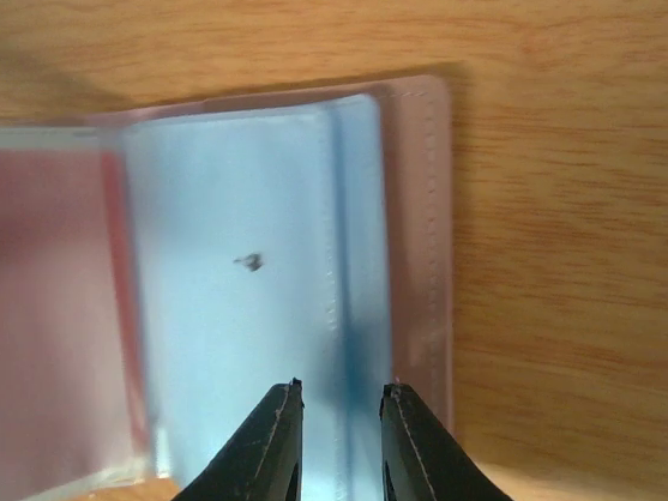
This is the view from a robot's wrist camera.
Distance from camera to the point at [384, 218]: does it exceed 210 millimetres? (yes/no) No
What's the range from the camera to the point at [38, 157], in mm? 105
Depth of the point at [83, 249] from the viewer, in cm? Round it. 11
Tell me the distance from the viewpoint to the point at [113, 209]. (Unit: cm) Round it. 12
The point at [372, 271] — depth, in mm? 99
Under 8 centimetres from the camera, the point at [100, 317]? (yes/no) No
